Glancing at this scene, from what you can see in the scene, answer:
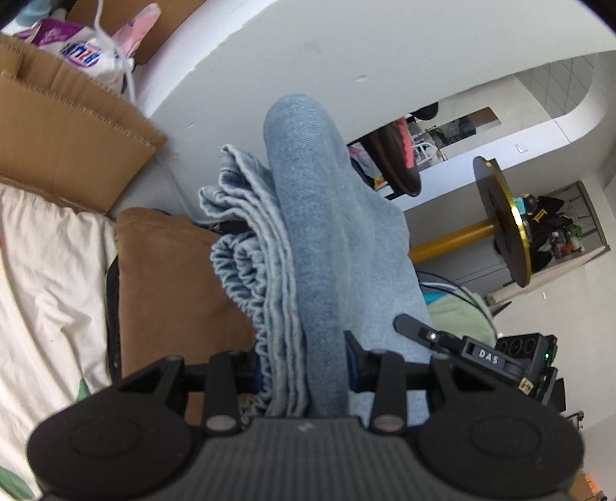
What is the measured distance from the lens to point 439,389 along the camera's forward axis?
0.234 feet

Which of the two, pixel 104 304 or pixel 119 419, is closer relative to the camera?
pixel 119 419

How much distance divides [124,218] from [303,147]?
294mm

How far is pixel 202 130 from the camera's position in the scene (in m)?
0.304

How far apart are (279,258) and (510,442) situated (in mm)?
102

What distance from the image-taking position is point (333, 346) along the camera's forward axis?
0.106m

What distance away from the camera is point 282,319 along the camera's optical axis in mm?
113

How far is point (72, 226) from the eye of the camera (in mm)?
279

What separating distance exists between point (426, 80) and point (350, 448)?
305 millimetres

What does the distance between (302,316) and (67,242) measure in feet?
1.158

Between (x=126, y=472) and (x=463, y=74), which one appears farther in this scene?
(x=463, y=74)

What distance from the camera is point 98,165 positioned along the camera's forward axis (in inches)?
9.37

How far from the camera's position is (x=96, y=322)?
0.919 ft

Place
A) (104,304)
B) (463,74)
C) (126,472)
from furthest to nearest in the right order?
1. (104,304)
2. (463,74)
3. (126,472)

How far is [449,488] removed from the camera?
0.034 metres

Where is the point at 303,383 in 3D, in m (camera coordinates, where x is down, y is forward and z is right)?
(0.047, 0.109, -0.001)

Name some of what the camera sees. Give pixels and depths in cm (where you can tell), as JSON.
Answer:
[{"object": "brown cushion", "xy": [169, 277]}, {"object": "cream sheet", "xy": [42, 277]}, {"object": "white wall", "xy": [238, 68]}, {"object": "garment", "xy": [320, 246], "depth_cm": 11.0}, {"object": "black round table", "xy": [504, 220]}]

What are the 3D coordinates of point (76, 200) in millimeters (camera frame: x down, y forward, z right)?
(-93, 280, -312)
